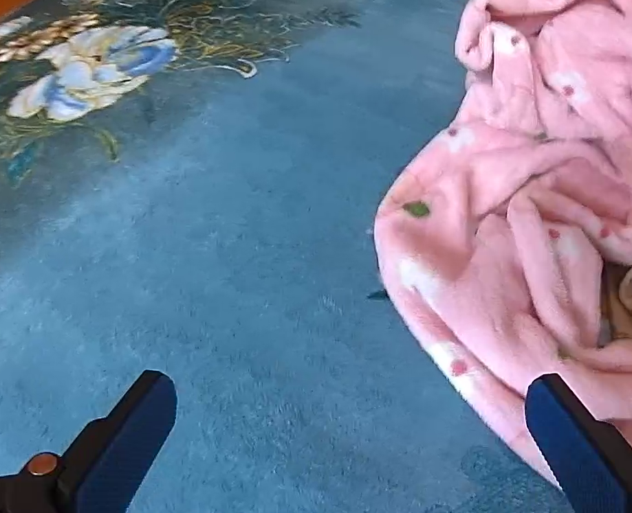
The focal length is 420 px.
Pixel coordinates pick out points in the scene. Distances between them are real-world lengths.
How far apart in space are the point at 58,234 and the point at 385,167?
241 millimetres

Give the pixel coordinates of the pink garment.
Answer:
[567, 194]

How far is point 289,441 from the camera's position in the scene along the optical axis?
7.42 inches

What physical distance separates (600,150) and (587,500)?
0.26 meters

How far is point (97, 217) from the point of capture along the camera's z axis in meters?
0.26

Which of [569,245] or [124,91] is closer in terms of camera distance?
[569,245]

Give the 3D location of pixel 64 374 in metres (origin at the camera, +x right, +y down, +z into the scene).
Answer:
(-0.137, 0.064, 0.194)

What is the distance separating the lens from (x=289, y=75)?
381mm

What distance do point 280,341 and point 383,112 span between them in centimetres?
23.2

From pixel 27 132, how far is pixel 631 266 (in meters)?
0.51

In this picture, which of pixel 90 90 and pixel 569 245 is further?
pixel 90 90

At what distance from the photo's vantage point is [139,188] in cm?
27.9

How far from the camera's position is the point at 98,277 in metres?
0.23

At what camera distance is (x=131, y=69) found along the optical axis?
379 millimetres

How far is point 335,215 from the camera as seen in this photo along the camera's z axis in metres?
0.28

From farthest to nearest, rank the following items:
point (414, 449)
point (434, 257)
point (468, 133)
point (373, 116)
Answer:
point (373, 116)
point (468, 133)
point (434, 257)
point (414, 449)

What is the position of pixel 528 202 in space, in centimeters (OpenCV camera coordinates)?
(11.7, -3.0, 21.2)

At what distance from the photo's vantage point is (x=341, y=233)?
10.56 inches
